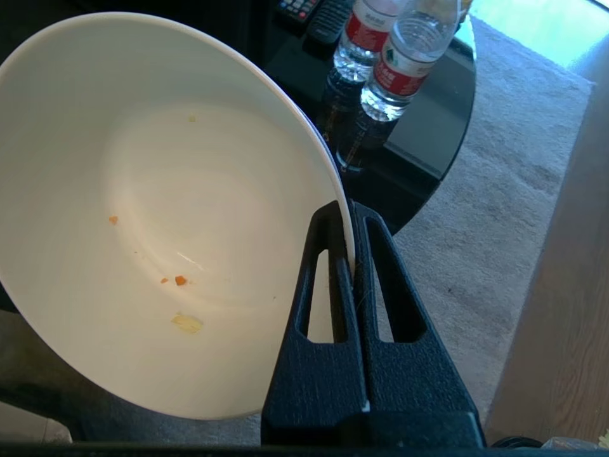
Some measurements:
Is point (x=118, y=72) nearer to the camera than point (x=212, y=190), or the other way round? Point (x=118, y=72)
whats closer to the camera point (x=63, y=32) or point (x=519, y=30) Point (x=63, y=32)
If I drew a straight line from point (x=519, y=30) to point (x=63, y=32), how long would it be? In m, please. 1.642 m
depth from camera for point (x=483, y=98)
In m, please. 1.236 m
